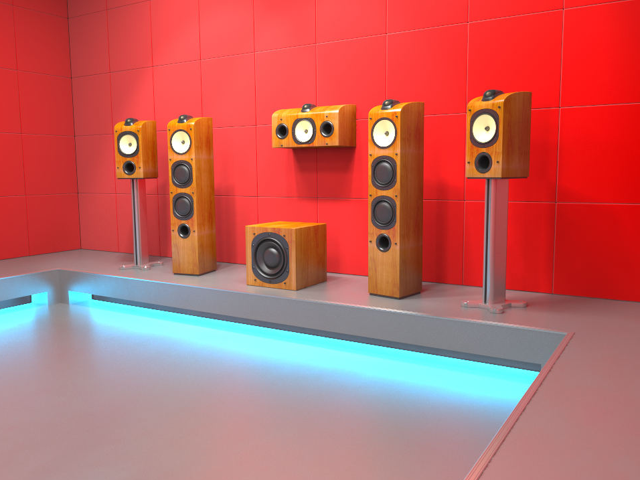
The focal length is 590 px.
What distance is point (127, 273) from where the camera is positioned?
4020 millimetres

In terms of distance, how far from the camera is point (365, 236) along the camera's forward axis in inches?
150

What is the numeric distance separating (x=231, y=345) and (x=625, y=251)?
6.91 feet

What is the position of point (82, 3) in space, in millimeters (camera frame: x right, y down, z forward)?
(-2002, -1987, 4975)

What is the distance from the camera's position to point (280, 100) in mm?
4045

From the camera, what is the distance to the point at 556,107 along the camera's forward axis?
10.3 ft

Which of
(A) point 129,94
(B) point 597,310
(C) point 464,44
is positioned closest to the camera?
(B) point 597,310

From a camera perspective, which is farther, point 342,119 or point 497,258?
point 342,119

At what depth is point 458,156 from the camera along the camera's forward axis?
11.3 feet

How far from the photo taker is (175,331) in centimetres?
348

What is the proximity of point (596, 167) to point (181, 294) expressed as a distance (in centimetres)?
245

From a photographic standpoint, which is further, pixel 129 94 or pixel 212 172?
pixel 129 94

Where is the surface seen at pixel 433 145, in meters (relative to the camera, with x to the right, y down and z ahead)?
(0.67, -0.56, 3.52)

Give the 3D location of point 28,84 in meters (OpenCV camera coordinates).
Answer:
(-2.37, -1.26, 4.81)

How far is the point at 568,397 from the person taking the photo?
5.89 feet

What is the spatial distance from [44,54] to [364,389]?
4.07 metres

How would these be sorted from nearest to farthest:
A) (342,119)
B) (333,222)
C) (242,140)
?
(342,119), (333,222), (242,140)

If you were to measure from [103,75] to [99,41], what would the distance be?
281 mm

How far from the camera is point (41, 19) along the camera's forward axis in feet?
16.0

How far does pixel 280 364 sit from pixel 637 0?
8.15 ft

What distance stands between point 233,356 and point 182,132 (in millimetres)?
1579

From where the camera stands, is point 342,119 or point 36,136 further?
point 36,136

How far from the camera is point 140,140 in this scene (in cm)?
406
